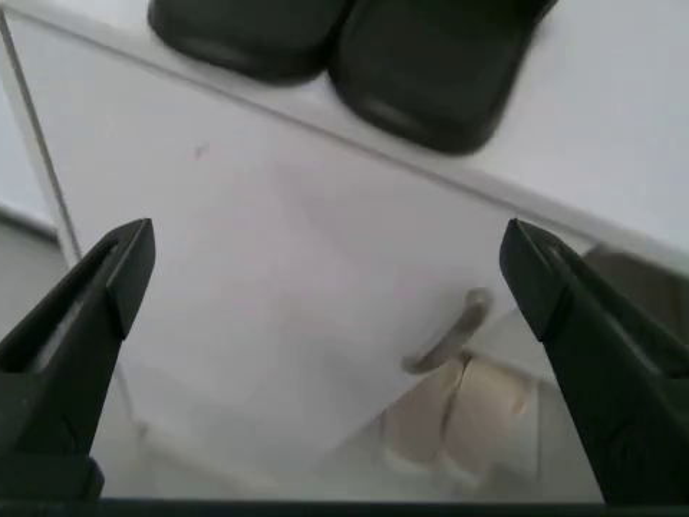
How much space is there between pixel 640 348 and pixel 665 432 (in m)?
0.018

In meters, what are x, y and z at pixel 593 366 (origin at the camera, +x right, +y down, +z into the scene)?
(0.046, 0.020, 0.092)

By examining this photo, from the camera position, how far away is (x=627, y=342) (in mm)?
88

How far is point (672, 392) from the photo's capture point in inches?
3.04

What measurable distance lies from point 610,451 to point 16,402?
9.9 centimetres

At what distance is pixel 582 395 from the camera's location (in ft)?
0.316

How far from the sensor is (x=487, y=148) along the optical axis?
22.1cm

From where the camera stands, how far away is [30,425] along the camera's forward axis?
6.4cm

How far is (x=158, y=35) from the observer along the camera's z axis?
193 mm

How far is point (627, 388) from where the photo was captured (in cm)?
8.2

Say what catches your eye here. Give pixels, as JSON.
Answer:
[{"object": "black slippers", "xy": [345, 36]}, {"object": "door handle", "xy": [447, 341]}]

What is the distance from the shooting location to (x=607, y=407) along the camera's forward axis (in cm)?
8.8

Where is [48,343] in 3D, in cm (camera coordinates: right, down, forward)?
(-5.2, 1.5, 7.8)
